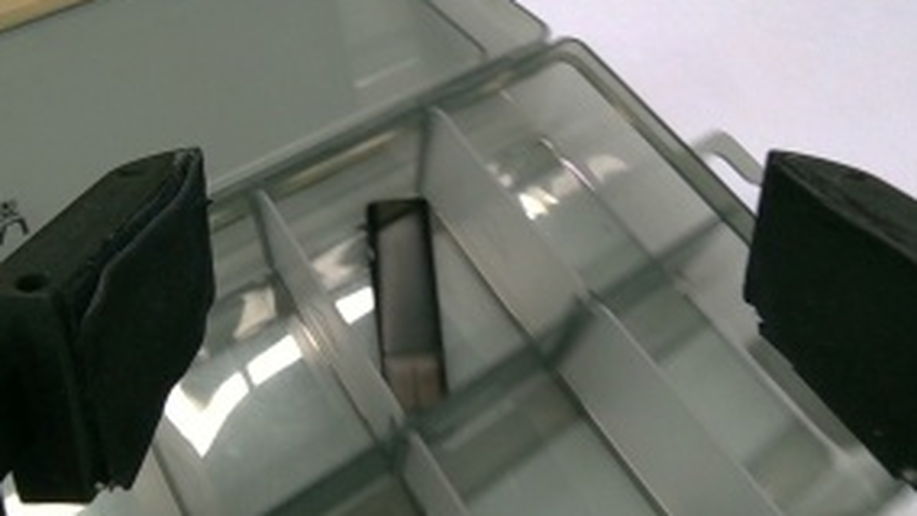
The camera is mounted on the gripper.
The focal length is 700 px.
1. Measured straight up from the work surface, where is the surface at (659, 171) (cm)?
3.3
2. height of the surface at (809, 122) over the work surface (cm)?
0.0
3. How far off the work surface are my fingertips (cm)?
8.2
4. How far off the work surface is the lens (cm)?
18.0
